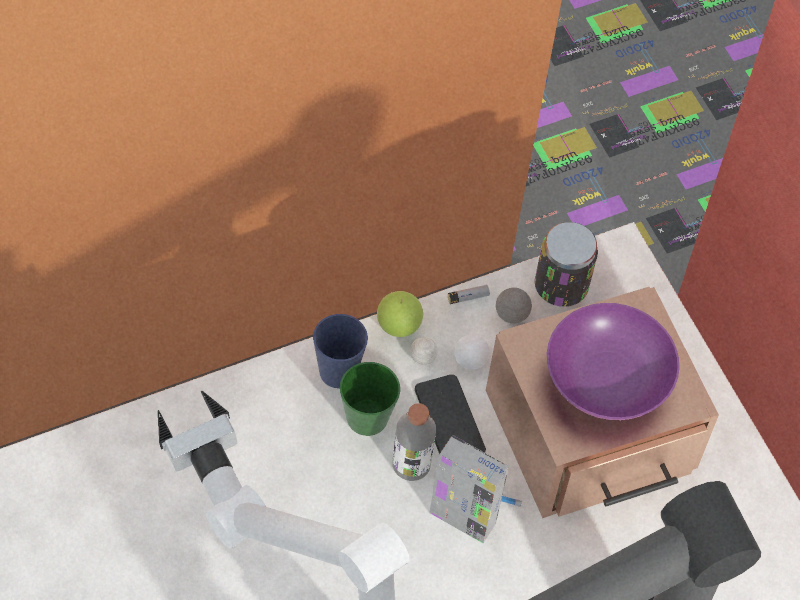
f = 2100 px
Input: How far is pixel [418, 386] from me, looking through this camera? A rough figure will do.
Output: Relative to the camera, pixel [418, 386] sits at a depth of 3.2 m.
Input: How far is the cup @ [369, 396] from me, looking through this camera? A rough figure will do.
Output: Looking through the camera, the cup @ [369, 396] is about 3.2 m away.
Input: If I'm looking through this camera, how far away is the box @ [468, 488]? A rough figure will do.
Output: The box @ [468, 488] is at a depth of 3.0 m.
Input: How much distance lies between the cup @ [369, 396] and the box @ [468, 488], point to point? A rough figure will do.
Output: The segment joining the cup @ [369, 396] and the box @ [468, 488] has a length of 0.3 m.
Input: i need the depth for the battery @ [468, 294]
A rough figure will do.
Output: The battery @ [468, 294] has a depth from the camera of 3.3 m.
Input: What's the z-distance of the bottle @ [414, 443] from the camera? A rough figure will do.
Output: The bottle @ [414, 443] appears at a camera distance of 3.1 m.
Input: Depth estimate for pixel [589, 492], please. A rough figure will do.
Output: From the lens, pixel [589, 492] is about 3.1 m away.
